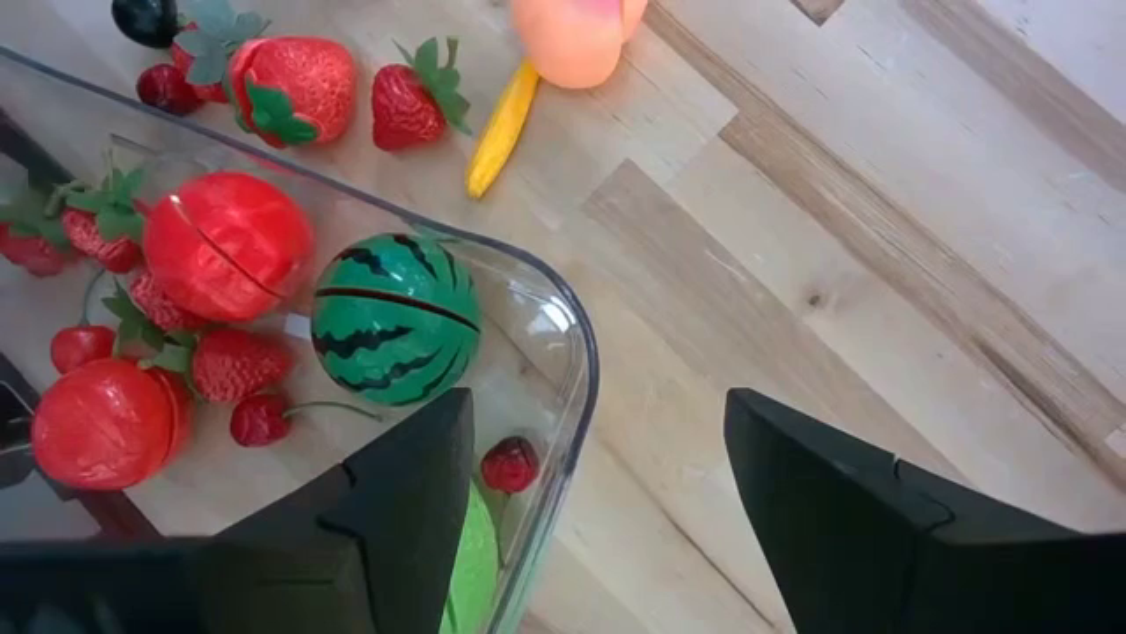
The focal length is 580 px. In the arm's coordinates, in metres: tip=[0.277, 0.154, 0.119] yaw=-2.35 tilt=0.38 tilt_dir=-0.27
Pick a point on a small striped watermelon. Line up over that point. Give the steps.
Small striped watermelon: at (396, 309)
Where the gripper would land: (647, 351)
Offset right in the image ≈ -0.079 m
Offset up in the image ≈ 0.017 m
Image right, in the arm's axes = (cos(yaw), sin(yaw)) = (cos(-2.35), sin(-2.35)) = (-0.703, -0.711)
Image up, in the arm's axes = (-sin(yaw), cos(yaw)) = (0.711, -0.703)
Move = offset right × image right + offset up × image up = -0.079 × (-0.703, -0.711) + 0.017 × (0.711, -0.703) = (0.068, 0.044) m
Target = tip + move = (0.277, 0.154) + (0.068, 0.044) = (0.345, 0.198) m
Length of the move = √(0.068² + 0.044²) = 0.081 m
Lined up before moving (within 0.02 m)? 0.081 ≥ 0.02, so no
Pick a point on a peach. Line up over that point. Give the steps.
Peach: at (576, 32)
Where the gripper would land: (647, 351)
Offset right in the image ≈ -0.025 m
Offset up in the image ≈ 0.115 m
Image right, in the arm's axes = (cos(yaw), sin(yaw)) = (cos(-2.35), sin(-2.35)) = (-0.703, -0.711)
Image up, in the arm's axes = (-sin(yaw), cos(yaw)) = (0.711, -0.703)
Move = offset right × image right + offset up × image up = -0.025 × (-0.703, -0.711) + 0.115 × (0.711, -0.703) = (0.099, -0.063) m
Target = tip + move = (0.277, 0.154) + (0.099, -0.063) = (0.376, 0.091) m
Length of the move = √(0.099² + (-0.063)²) = 0.117 m
Lined up before moving (within 0.02 m)? 0.117 ≥ 0.02, so no
